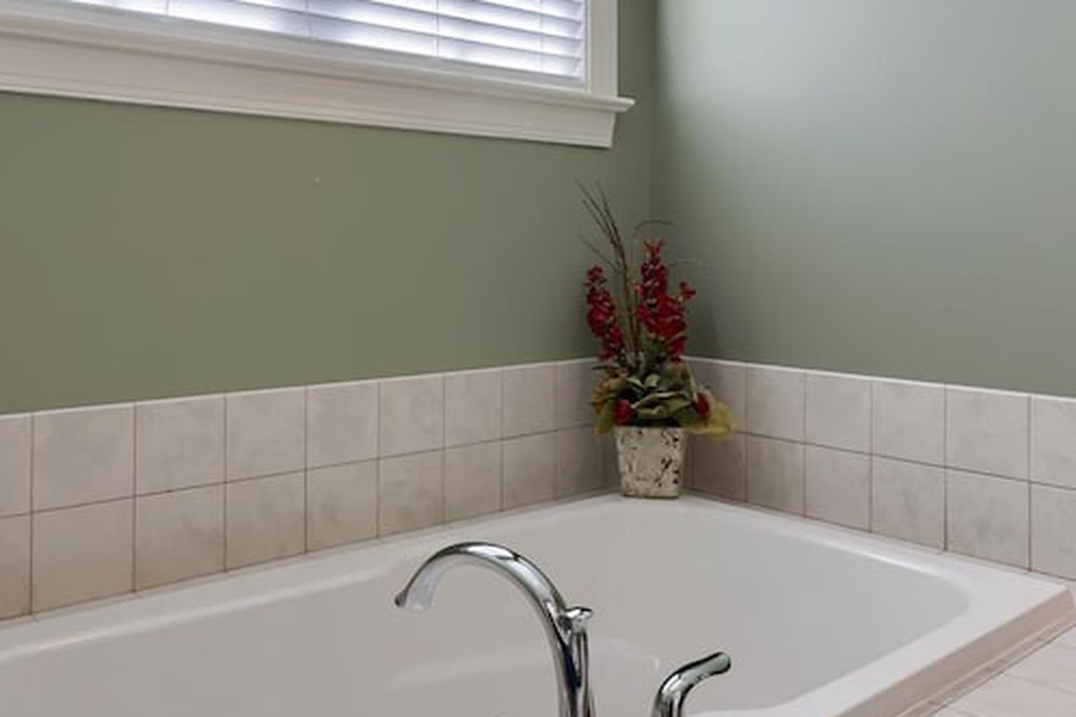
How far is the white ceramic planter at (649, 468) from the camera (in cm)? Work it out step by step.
Endpoints: (616, 463), (685, 463)
Actual size ≈ 14.2 cm
Apparent size = 685 - 616 = 69 px
Focal length ≈ 1110 px
Depth = focal length · actual size / apparent size = 1110 · 14.2 / 69 = 228.4 cm
